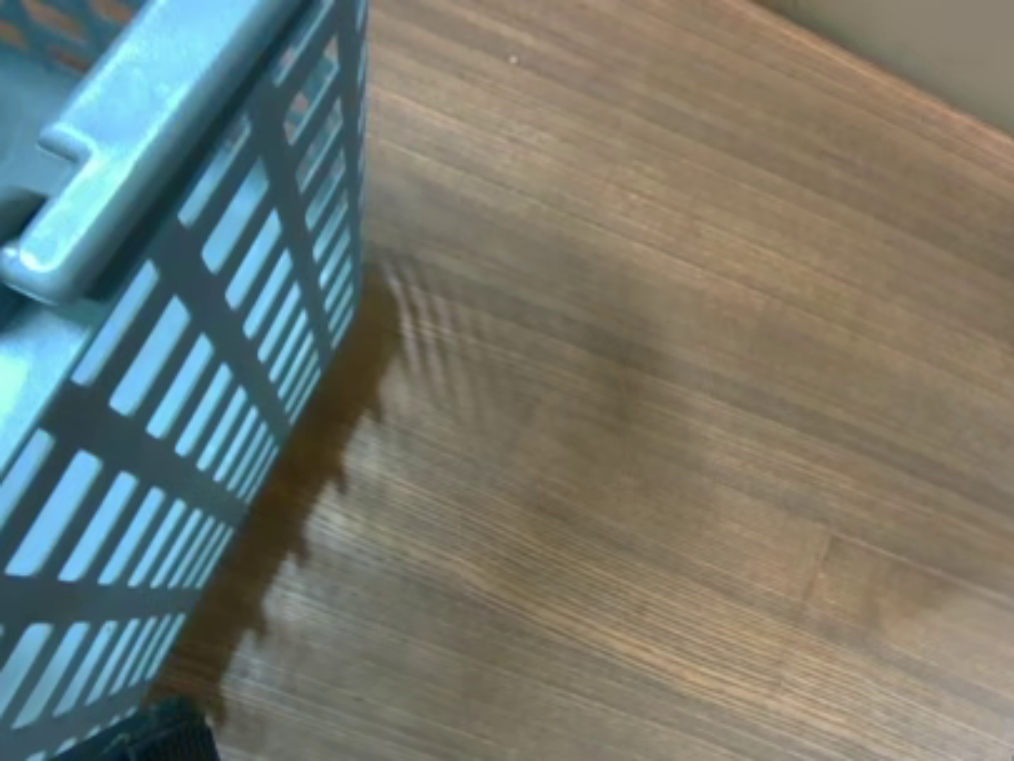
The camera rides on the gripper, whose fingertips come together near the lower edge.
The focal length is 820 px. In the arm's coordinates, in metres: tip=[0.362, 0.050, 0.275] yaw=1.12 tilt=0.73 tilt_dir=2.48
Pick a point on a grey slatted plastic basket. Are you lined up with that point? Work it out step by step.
Grey slatted plastic basket: at (96, 163)
Going straight down, the gripper lands at: (503, 681)
Offset right in the picture ≈ -0.070 m
Offset up in the picture ≈ 0.073 m
Picture right, in the arm's axes = (cos(yaw), sin(yaw)) = (cos(1.12), sin(1.12)) = (0.436, 0.900)
Picture up, in the arm's axes = (-sin(yaw), cos(yaw)) = (-0.900, 0.436)
Move = offset right × picture right + offset up × picture up = -0.070 × (0.436, 0.900) + 0.073 × (-0.900, 0.436) = (-0.096, -0.031) m
New position = tip + move = (0.362, 0.050) + (-0.096, -0.031) = (0.266, 0.019) m
Distance to move = √((-0.096)² + (-0.031)²) = 0.101 m
Lined up (within 0.02 m)? 0.101 ≥ 0.02, so no
